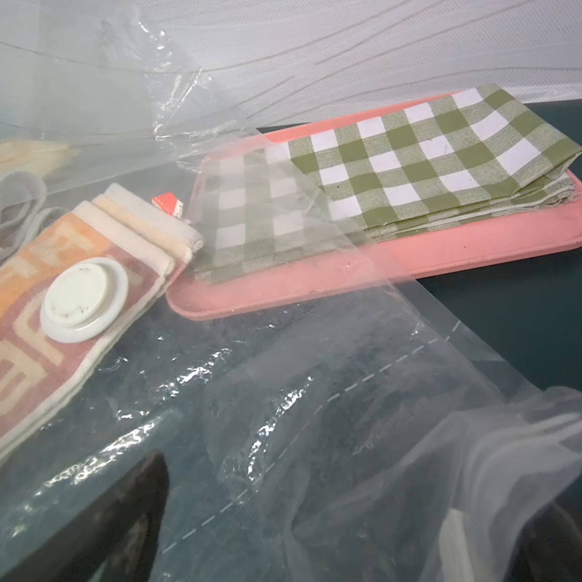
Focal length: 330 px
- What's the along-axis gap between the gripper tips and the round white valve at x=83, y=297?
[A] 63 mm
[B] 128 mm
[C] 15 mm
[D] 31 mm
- [B]
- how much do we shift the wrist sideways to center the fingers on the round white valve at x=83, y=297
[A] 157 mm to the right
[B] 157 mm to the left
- [B]
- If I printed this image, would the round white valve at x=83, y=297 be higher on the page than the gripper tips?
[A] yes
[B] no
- [A]
